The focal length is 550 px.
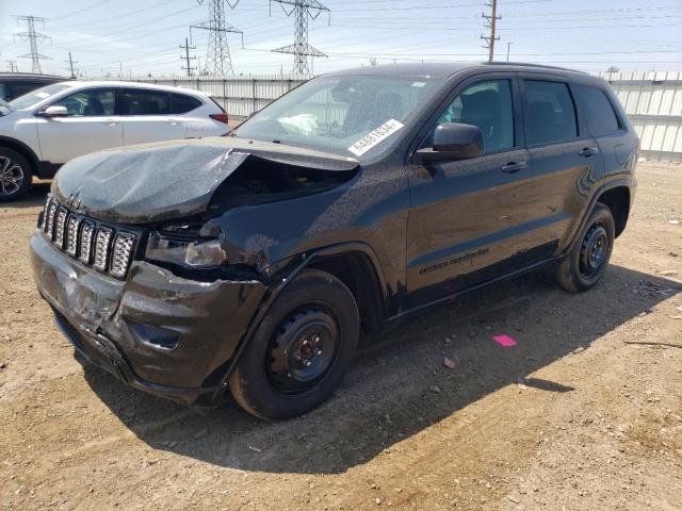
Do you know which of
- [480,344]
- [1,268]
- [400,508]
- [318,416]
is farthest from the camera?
[1,268]

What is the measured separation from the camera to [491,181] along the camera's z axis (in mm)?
3742

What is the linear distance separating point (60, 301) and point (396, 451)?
75.9 inches

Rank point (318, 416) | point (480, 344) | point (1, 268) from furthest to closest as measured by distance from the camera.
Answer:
1. point (1, 268)
2. point (480, 344)
3. point (318, 416)

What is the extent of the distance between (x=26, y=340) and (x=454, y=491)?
2.96 metres

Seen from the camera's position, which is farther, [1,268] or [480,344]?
[1,268]

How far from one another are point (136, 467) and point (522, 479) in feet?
6.11

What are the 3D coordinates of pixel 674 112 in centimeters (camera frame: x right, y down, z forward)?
(899, -387, 1479)

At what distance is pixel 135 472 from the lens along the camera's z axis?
8.50 feet

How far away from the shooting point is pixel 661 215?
339 inches

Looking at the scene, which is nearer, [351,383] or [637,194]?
[351,383]

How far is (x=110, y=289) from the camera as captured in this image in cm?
258

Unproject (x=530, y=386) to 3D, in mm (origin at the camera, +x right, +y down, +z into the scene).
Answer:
(1224, 851, 3545)

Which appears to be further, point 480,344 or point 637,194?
point 637,194

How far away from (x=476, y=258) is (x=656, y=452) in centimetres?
154

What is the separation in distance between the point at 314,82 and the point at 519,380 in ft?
8.83

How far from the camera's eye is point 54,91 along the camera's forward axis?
8.23m

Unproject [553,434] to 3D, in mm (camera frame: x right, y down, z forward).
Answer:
(1180, 996, 3041)

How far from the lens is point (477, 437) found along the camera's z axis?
9.80ft

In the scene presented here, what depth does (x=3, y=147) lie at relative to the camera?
759 centimetres

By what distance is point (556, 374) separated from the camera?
3.73 meters

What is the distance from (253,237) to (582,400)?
7.58 feet

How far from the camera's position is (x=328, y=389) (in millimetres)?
3133
